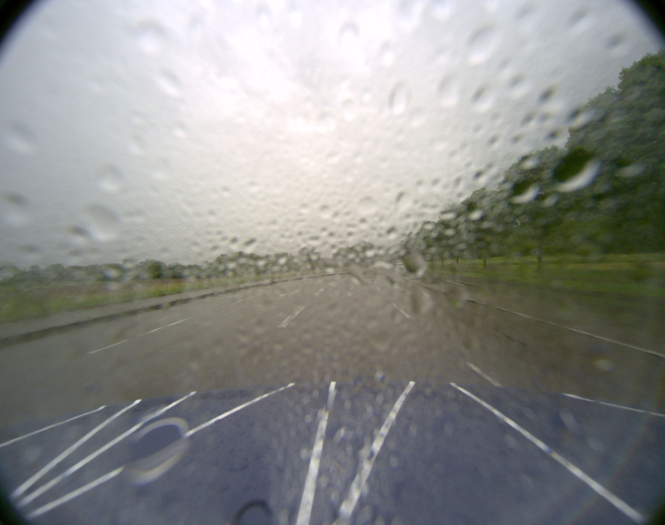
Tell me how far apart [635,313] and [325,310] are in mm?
12677

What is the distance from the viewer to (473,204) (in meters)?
31.5

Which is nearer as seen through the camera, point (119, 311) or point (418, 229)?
point (119, 311)

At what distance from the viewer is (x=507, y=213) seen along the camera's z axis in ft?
76.9

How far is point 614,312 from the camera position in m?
10.4

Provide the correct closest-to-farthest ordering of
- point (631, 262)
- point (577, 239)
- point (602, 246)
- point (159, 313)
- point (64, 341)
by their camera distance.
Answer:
point (64, 341), point (159, 313), point (631, 262), point (602, 246), point (577, 239)

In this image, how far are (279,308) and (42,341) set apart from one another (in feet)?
20.9

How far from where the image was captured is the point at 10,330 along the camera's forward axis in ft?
22.5

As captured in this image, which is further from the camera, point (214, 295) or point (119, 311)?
point (214, 295)

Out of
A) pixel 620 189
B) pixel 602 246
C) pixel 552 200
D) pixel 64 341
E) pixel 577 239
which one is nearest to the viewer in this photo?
pixel 64 341

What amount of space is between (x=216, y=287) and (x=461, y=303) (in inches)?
655

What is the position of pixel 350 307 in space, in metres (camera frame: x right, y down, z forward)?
(0.63, 1.60, 8.80)

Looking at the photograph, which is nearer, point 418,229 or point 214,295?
point 214,295

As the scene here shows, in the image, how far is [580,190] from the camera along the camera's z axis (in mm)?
14834

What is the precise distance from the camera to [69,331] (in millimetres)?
6985

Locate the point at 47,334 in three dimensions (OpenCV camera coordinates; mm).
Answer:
(-7966, 1915, 6492)

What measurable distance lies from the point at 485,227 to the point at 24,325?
36.7 m

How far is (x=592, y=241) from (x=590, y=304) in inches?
3355

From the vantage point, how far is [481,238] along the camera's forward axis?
32174 mm

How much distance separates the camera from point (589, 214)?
1687cm

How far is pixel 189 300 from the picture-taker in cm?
1227

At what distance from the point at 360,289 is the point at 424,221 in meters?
51.5

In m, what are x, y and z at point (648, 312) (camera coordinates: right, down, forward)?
(12.29, 1.86, 9.13)
